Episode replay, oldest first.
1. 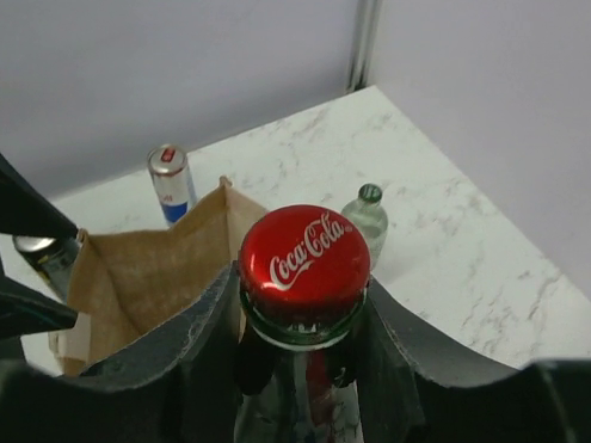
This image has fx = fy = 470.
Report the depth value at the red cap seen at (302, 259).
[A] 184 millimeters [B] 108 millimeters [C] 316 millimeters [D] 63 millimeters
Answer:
B
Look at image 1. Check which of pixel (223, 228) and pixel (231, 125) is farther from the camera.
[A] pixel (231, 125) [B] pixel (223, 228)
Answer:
A
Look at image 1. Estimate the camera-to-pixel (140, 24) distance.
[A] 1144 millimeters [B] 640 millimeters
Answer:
B
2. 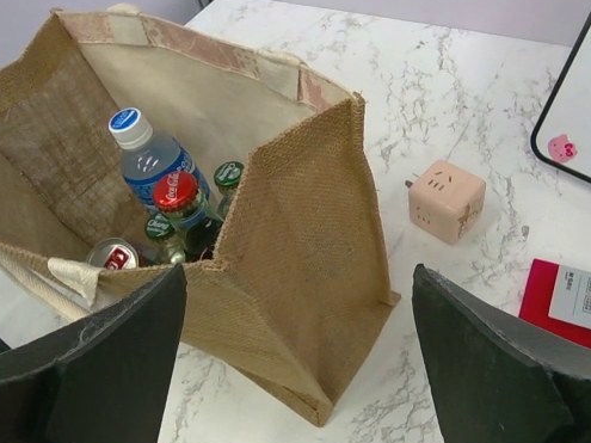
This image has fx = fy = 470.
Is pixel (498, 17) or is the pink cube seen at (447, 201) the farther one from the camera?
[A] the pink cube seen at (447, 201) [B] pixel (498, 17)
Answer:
B
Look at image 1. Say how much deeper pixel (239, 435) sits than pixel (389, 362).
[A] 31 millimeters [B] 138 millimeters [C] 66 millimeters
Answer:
C
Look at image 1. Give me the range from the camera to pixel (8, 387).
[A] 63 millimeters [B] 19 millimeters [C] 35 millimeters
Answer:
C
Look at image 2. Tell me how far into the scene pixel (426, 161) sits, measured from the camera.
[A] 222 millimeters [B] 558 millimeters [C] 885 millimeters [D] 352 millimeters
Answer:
B
